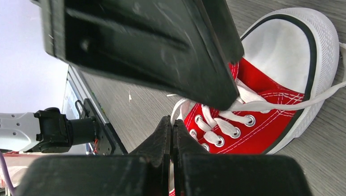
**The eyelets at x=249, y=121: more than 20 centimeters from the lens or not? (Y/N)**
N.

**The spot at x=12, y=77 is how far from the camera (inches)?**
~23.3 inches.

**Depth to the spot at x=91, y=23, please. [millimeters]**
~85 millimeters.

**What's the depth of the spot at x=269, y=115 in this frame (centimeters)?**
~14.9 centimeters.

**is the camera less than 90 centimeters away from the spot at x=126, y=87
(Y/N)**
Y.

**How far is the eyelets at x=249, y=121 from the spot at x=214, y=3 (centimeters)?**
~9.3 centimeters.

